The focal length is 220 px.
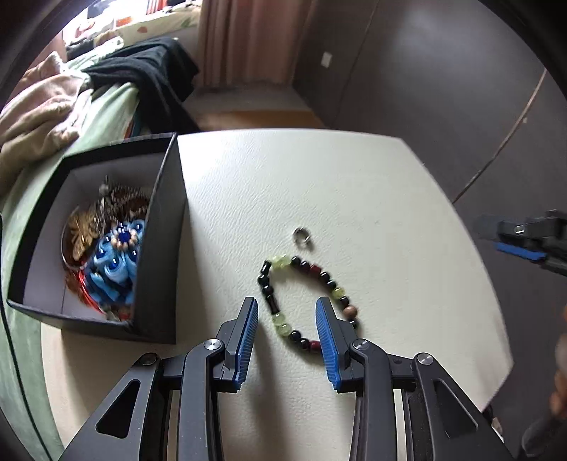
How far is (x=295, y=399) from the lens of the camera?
0.102m

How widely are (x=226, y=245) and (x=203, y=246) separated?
0.052 feet

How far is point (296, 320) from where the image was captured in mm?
127

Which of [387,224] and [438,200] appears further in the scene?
[438,200]

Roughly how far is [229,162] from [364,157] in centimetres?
14.9

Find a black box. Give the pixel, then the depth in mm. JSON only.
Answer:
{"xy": [166, 227], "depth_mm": 106}

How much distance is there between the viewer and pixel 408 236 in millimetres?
178

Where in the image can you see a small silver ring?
(301, 235)

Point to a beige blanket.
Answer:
(38,110)

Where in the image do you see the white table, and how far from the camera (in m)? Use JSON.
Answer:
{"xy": [354, 184], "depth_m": 0.197}

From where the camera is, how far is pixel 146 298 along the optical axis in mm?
73

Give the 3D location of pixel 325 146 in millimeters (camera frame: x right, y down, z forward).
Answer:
(44, -110, 221)

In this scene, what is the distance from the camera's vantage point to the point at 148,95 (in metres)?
0.376

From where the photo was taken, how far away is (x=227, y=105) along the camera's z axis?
1053 mm

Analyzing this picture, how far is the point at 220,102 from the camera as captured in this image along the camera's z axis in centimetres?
106.2

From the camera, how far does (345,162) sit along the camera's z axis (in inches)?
8.35

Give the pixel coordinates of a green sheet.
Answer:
(106,117)

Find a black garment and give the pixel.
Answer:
(152, 74)

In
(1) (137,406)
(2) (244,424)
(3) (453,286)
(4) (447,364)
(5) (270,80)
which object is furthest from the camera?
(5) (270,80)

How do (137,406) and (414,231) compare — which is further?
(414,231)

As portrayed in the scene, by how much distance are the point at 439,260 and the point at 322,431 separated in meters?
0.175

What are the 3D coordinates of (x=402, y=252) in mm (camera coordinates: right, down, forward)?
(100, 5, 167)

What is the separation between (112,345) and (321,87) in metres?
1.336
